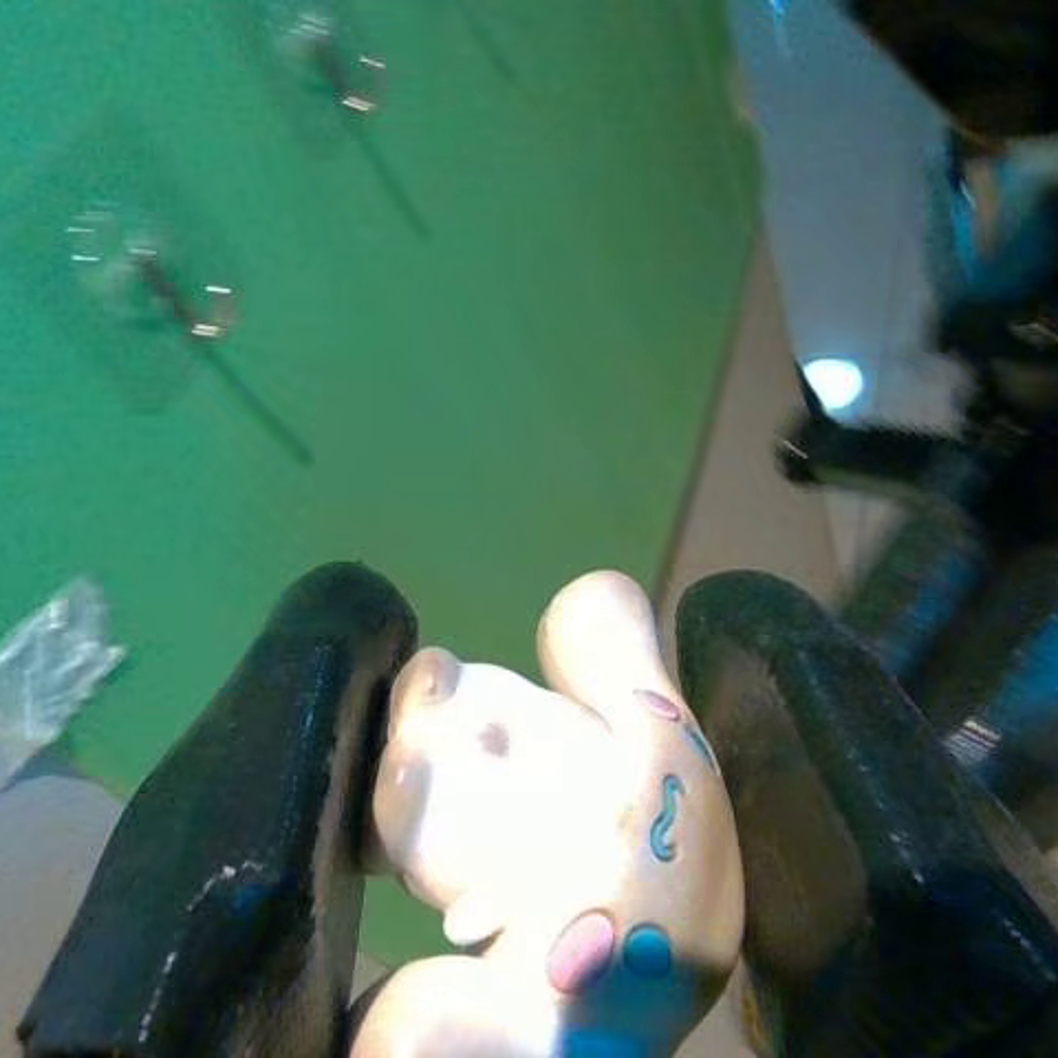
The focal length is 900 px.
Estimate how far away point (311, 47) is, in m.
0.291
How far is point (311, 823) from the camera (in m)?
0.062
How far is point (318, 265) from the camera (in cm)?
29.3
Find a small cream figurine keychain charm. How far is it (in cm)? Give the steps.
Pixel: (556, 816)
Opposite edges: (375, 814), (730, 814)
Size in the image = 730 - 375 = 355 px
Physical size: about 3.1 cm
Depth = focal length * physical size / size in the image = 900 * 3.1 / 355 = 7.9 cm
